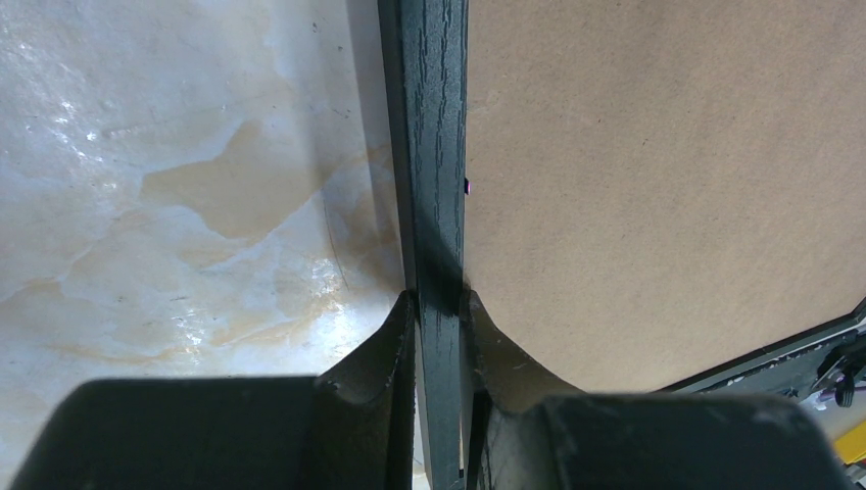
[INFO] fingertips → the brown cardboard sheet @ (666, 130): 0.091 meters.
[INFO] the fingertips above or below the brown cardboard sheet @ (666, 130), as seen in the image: Below.
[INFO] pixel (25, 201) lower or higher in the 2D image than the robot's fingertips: Higher.
